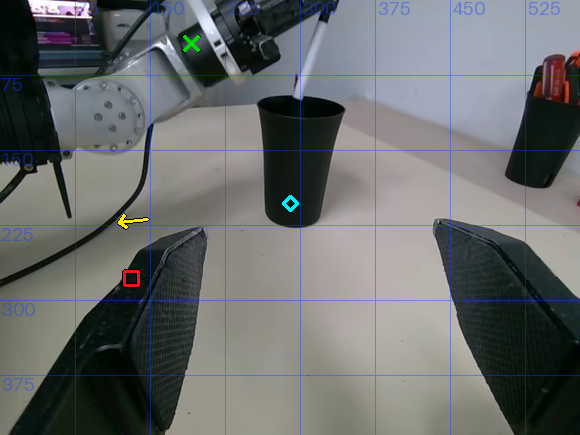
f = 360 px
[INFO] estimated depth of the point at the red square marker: 7 centimeters.
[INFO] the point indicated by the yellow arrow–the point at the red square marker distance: 32 centimeters.
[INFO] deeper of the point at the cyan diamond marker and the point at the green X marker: The point at the cyan diamond marker.
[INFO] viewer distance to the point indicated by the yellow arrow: 36 centimeters.
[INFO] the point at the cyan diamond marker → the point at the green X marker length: 17 centimeters.
